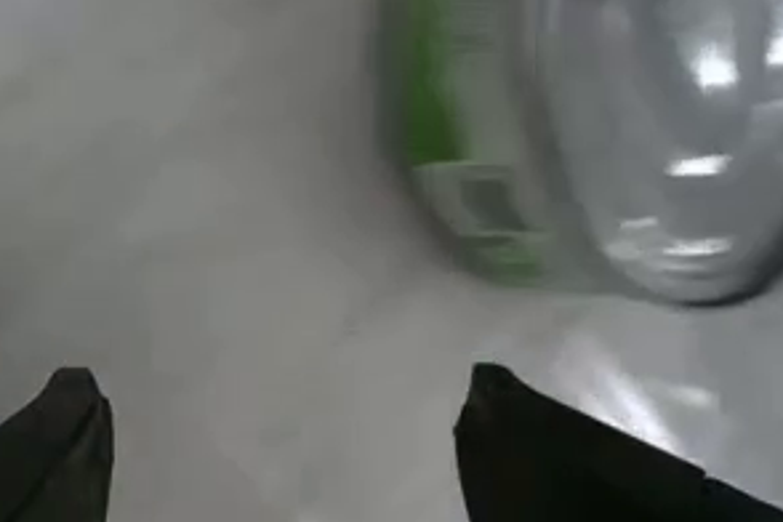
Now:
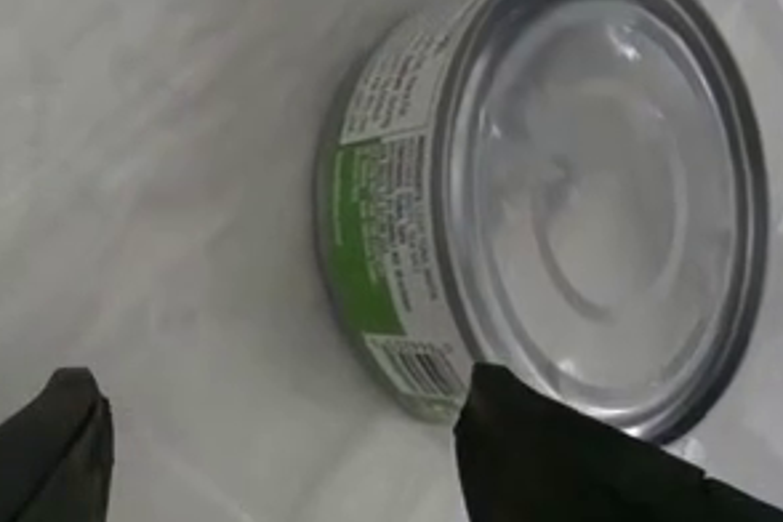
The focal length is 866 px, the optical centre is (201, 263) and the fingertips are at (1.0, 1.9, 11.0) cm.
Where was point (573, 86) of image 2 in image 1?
out of view
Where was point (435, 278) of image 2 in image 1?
[508, 95]
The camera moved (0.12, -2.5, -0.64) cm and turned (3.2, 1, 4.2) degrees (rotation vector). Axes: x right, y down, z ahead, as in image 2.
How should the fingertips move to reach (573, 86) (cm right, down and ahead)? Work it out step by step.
Same point in image 1: out of view, so can't triangulate
Depth ≈ 15.4 cm
Right of the camera = (x - centre x) * depth / focal length = (573 - 201) * 15.4 / 866 = 6.6 cm
Down from the camera = (y - centre y) * depth / focal length = (86 - 263) * 15.4 / 866 = -3.1 cm
Offset = (right, down, depth) - fingertips = (6.6, -3.1, 15.4) - (1.0, 1.9, 11.0) = (5.6, -5.0, 4.4) cm
Between the fingers? no
